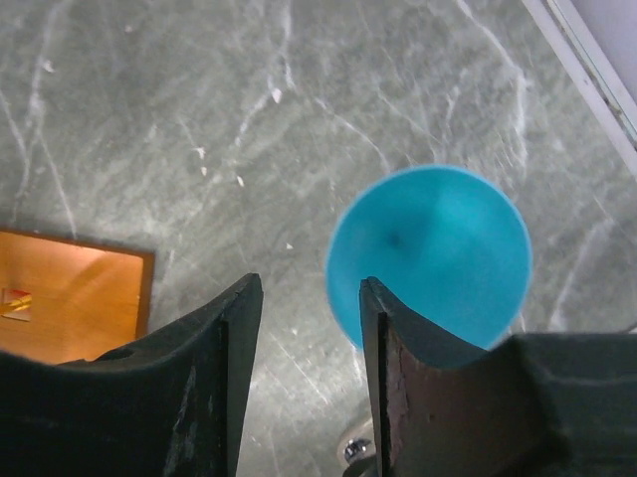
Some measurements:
Distance between the point at (263, 318) and the point at (173, 68) please
(in inches) -> 8.7
Distance between the point at (95, 102) and the point at (287, 269) please
(in inches) -> 8.4
Distance between the point at (388, 73) and the point at (70, 147) please
(in inches) -> 10.7
Check whether the distance from the camera to the point at (95, 102) exceeds 6 inches. -> Yes.
please estimate depth for the point at (542, 371)
(in inches) -> 1.3
Judge whether the point at (388, 73) lies more than 20 inches away from the camera. -> No.
how far away is the point at (263, 318) from the camera in this shot
(in inches) -> 13.1
Depth reading at the point at (70, 147) in inches? -> 12.9
